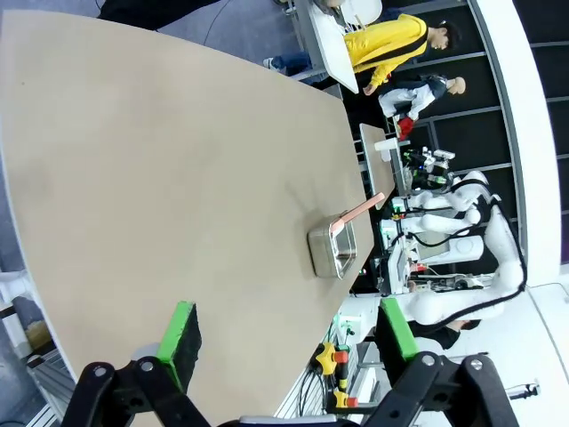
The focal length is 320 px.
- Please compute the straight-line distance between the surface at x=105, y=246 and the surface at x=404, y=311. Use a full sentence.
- The segment joining the surface at x=105, y=246 and the surface at x=404, y=311 has a length of 1070 mm.
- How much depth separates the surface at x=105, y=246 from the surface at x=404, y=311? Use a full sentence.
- The depth gap between the surface at x=105, y=246 and the farther surface at x=404, y=311 is 822 mm.
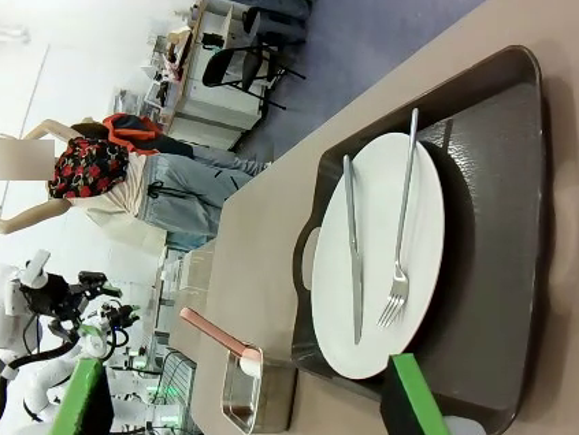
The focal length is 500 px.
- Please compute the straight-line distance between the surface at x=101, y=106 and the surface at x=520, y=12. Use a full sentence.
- The segment joining the surface at x=101, y=106 and the surface at x=520, y=12 has a length of 4288 mm.
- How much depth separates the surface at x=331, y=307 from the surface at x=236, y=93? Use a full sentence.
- The depth gap between the surface at x=331, y=307 and the farther surface at x=236, y=93 is 3575 mm.
